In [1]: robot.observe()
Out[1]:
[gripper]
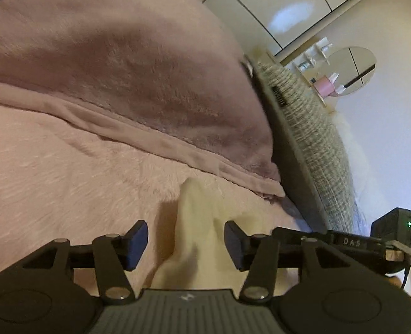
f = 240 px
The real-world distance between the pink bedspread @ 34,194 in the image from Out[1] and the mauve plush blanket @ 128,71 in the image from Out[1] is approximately 0.13 m.
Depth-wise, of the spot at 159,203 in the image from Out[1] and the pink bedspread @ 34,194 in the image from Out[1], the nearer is the pink bedspread @ 34,194 in the image from Out[1].
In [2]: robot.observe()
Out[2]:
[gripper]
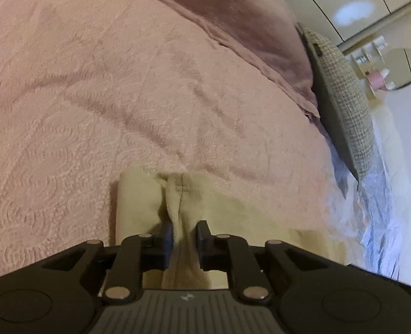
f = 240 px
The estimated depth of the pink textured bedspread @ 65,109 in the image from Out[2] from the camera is 0.16 m.
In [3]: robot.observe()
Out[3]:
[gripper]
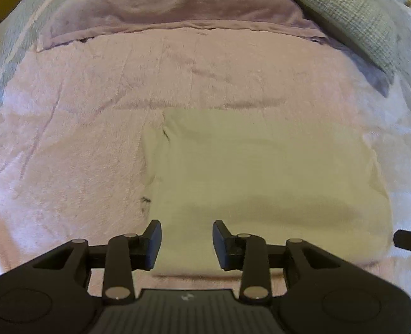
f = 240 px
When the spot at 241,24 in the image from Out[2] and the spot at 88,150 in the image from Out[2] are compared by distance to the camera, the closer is the spot at 88,150 in the image from Out[2].
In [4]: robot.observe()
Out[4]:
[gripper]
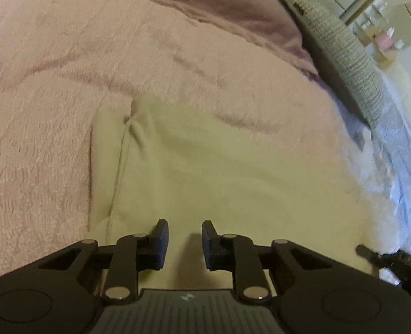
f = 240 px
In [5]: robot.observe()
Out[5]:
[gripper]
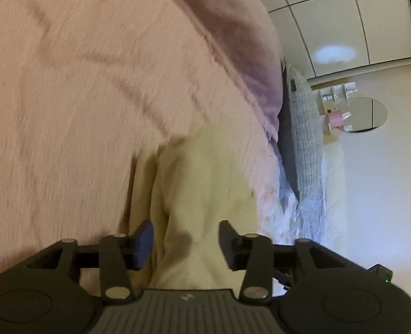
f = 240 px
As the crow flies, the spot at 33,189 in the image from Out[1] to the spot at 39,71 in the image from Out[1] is 0.09 m.
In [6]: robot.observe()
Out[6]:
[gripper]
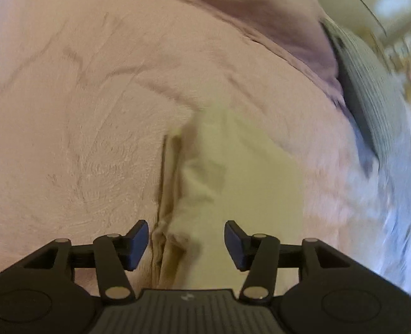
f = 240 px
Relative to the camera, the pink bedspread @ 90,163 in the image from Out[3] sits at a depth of 0.34 m.
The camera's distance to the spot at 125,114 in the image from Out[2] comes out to 0.21 m.
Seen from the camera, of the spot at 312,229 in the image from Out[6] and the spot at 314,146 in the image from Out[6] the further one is the spot at 314,146 in the image from Out[6].
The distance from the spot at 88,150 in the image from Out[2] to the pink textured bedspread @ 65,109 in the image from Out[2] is 0.04 m.
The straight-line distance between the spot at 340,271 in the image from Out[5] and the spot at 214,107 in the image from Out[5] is 0.37 m.
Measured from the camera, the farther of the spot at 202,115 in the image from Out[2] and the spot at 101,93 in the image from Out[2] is the spot at 202,115 in the image from Out[2].
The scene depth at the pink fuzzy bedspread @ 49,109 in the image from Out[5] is 0.15 m.
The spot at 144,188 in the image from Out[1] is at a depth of 0.21 m.
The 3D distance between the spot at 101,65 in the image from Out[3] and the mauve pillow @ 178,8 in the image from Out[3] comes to 0.23 m.
